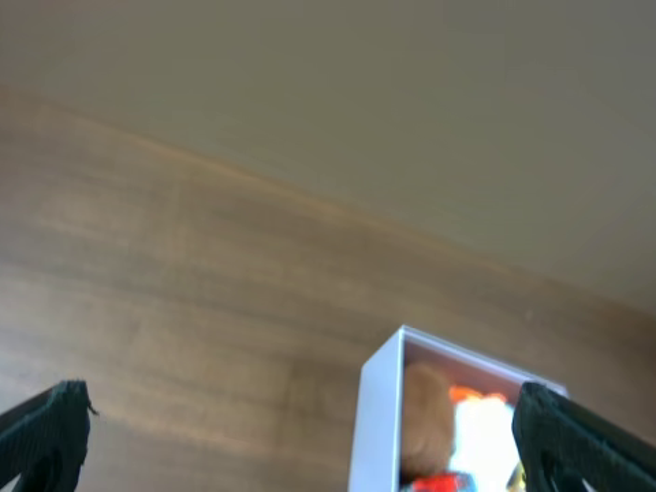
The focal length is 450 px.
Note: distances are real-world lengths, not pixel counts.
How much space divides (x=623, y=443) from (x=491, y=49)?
1.660 ft

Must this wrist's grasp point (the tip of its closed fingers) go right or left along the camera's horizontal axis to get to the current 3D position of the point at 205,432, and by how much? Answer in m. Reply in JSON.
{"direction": "left", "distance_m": 0.105}

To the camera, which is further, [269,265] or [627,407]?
[627,407]

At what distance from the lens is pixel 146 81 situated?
54.6cm

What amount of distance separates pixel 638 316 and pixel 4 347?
925 mm

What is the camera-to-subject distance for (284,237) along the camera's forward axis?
0.59 meters

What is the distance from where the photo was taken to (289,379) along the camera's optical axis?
460 mm

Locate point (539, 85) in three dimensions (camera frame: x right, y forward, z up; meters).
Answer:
(0.241, 0.520, 0.184)

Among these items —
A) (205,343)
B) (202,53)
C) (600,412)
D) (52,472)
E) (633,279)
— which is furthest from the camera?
(633,279)

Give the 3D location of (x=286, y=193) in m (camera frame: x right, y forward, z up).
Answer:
(-0.062, 0.648, 0.077)

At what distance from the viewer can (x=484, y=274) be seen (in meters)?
0.70

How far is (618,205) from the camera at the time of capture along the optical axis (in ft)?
2.12

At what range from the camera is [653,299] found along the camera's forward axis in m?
0.79

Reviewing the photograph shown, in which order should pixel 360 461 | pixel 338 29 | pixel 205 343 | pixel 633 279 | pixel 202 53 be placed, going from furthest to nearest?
pixel 633 279 > pixel 202 53 > pixel 338 29 > pixel 205 343 > pixel 360 461

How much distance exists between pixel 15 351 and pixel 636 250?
2.715ft

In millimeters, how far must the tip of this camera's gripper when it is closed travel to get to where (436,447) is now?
339

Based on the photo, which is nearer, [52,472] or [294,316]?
[52,472]

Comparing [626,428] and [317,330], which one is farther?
[626,428]

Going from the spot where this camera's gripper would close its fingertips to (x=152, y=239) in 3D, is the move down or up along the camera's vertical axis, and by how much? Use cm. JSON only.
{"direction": "up", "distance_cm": 4.1}

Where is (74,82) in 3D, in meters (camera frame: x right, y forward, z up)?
(-0.328, 0.553, 0.211)

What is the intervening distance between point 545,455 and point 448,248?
2.118 feet

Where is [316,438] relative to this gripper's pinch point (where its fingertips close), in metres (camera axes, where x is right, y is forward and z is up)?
(-0.006, 0.336, -0.153)

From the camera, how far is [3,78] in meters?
0.55

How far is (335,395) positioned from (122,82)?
1.515 feet

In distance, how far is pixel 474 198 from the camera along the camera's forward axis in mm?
653

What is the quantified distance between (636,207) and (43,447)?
2.471ft

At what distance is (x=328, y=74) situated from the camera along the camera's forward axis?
52.7 centimetres
